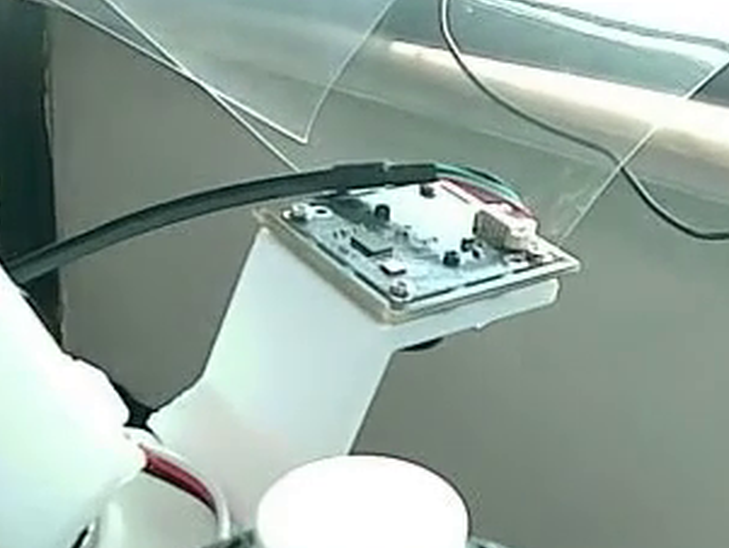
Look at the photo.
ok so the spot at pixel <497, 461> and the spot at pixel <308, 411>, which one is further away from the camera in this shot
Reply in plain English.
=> Between the spot at pixel <308, 411> and the spot at pixel <497, 461>, the one that lies farther from the camera is the spot at pixel <497, 461>.
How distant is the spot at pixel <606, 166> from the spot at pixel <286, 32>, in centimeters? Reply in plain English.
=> Taking depth into account, the spot at pixel <286, 32> and the spot at pixel <606, 166> are 14.7 cm apart.
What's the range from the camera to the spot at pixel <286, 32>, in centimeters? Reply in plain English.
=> Measured from the camera, the spot at pixel <286, 32> is 46.2 cm away.
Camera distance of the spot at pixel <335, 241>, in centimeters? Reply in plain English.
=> The depth of the spot at pixel <335, 241> is 18.4 cm.
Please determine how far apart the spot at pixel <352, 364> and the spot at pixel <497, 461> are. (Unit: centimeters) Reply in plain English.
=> The 3D distance between the spot at pixel <352, 364> and the spot at pixel <497, 461> comes to 34.2 cm.
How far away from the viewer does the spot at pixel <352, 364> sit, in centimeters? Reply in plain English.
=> The distance from the camera to the spot at pixel <352, 364> is 17.5 cm.
